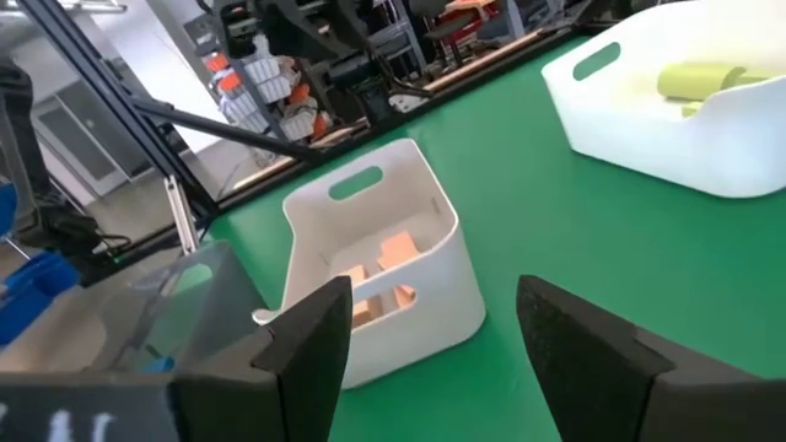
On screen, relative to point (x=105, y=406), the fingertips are higher.
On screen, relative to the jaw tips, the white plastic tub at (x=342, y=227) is higher.
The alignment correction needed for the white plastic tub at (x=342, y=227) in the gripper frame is 6.4 centimetres left and 8.8 centimetres down.
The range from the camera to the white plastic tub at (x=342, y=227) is 39.7 centimetres.
